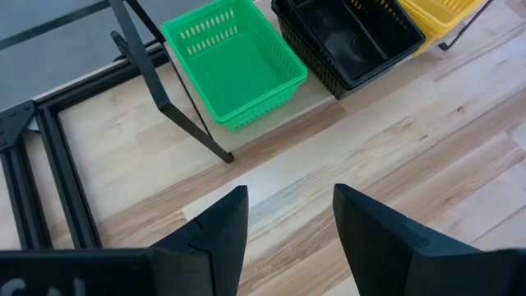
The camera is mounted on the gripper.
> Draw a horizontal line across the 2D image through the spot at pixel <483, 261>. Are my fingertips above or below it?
above
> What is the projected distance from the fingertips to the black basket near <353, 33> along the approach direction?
roughly 309 mm
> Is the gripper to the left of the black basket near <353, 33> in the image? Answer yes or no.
yes
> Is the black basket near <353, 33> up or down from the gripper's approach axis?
up
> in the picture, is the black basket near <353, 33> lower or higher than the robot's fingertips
higher
